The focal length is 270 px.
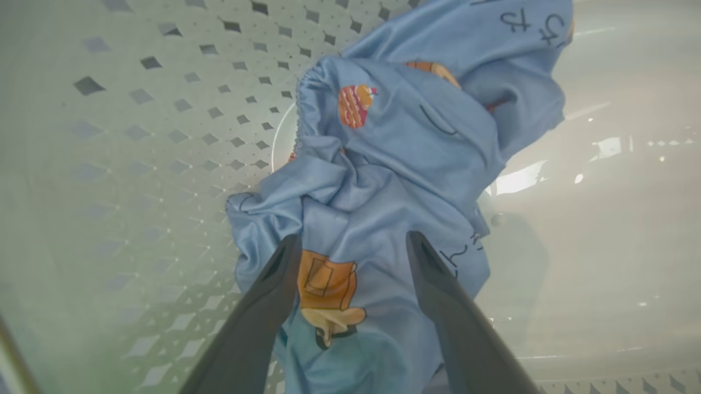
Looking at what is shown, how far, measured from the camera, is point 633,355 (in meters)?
0.14

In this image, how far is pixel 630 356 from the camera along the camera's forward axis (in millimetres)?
143

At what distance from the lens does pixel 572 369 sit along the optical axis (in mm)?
152

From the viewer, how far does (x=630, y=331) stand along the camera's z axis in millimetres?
145

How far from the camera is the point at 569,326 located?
0.513 feet

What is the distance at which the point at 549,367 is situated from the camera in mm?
156

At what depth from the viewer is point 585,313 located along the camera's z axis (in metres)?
0.15

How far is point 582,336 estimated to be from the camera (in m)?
0.15

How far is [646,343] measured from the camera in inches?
5.54
